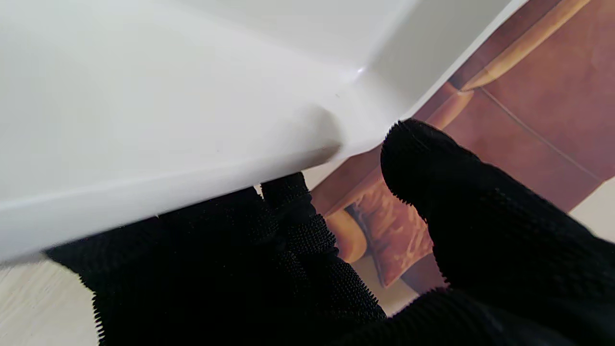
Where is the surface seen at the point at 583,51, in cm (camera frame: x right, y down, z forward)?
(54.8, -23.7, 49.2)

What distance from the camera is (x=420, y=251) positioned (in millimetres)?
610

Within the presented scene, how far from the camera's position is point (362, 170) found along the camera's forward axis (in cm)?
65.7

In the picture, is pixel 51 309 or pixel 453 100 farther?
pixel 453 100

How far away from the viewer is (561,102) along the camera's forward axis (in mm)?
512

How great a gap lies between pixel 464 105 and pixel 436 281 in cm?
40.2

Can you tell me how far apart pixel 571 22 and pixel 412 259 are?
57.1 centimetres

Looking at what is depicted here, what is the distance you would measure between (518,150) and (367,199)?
1.079ft

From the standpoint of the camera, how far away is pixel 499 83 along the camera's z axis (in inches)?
21.73

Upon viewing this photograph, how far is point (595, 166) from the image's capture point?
0.491 meters

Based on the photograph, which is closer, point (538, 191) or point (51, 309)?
point (51, 309)

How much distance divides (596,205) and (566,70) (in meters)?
0.265

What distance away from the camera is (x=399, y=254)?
0.628 m

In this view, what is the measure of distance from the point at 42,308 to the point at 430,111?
68.9 centimetres

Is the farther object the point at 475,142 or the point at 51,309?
the point at 475,142

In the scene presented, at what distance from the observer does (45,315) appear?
0.642 ft

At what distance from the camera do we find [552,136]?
52.1 centimetres

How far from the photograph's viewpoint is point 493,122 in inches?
22.13

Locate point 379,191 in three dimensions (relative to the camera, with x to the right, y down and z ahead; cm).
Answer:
(19.9, 4.1, 64.3)

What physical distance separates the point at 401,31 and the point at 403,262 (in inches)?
22.65

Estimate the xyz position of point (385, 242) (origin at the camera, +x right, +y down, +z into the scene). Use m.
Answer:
(0.214, 0.165, 0.640)
